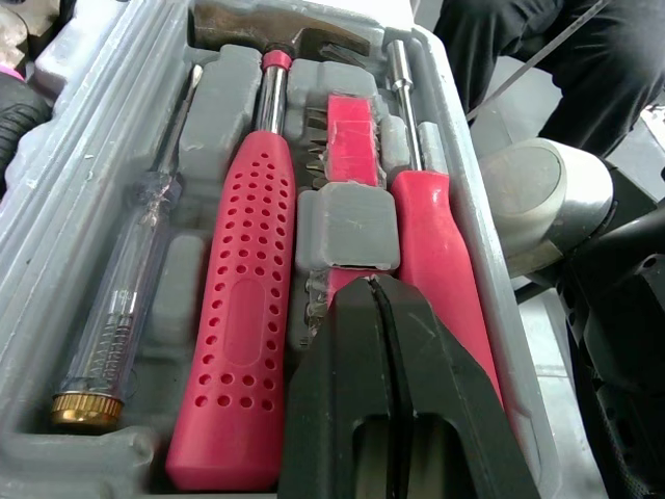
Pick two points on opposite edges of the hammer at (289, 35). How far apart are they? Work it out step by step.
Physical size ~ 7.2 cm
Edge pixels: (193, 24), (369, 44)
Size in pixels = sqrt((369 - 193)**2 + (44 - 24)**2) = 177 px
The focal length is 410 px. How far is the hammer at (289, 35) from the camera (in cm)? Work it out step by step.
Depth = focal length * physical size / size in pixels = 410 * 7.2 / 177 = 16.7 cm
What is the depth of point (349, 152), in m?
0.132
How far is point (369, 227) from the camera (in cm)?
11.2
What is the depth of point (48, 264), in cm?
8.9
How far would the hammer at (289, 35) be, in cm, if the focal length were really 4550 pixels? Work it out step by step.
Depth = focal length * physical size / size in pixels = 4550 * 7.2 / 177 = 185.1 cm
